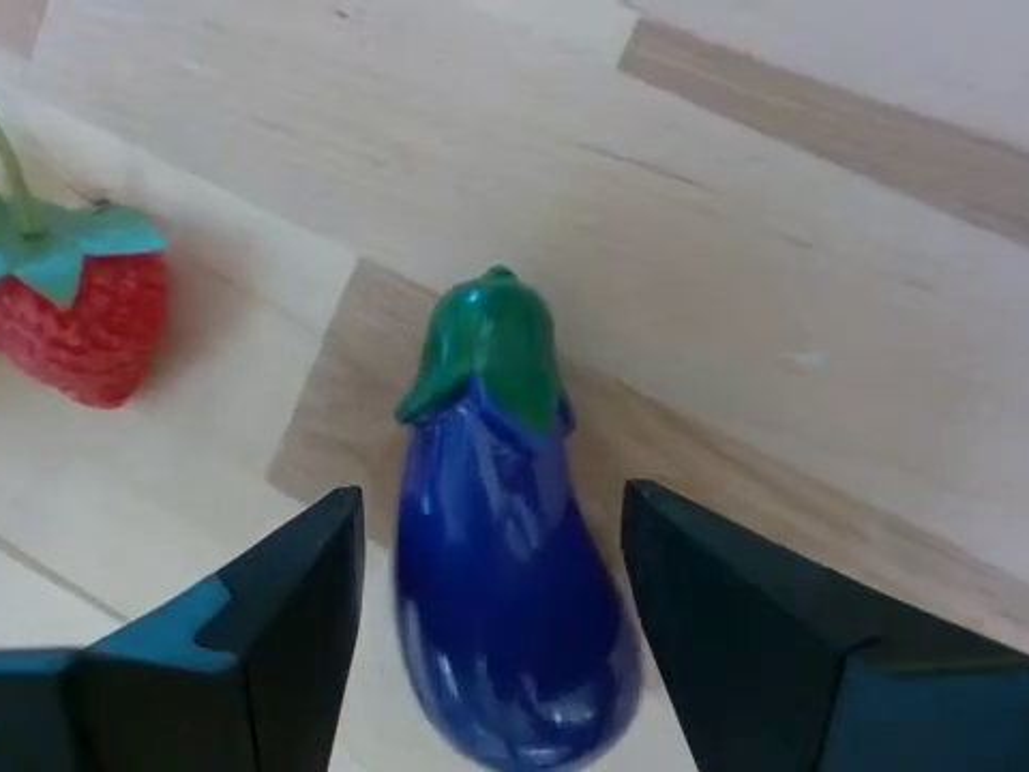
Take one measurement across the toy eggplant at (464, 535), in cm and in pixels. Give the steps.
Real size ≈ 2.9 cm
Edges: (394, 555), (576, 506)
Size in the image = sqrt((576 - 394)^2 + (555 - 506)^2) = 188 px
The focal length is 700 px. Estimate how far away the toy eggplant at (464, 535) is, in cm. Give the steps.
Distance from the camera = focal length * real size / size in the image = 700 * 2.9 / 188 = 10.8 cm
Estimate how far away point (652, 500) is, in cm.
9.6
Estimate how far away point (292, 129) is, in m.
0.12
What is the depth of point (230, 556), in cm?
13.5
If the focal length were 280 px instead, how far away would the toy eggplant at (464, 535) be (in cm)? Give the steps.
Distance from the camera = focal length * real size / size in the image = 280 * 2.9 / 188 = 4.3 cm
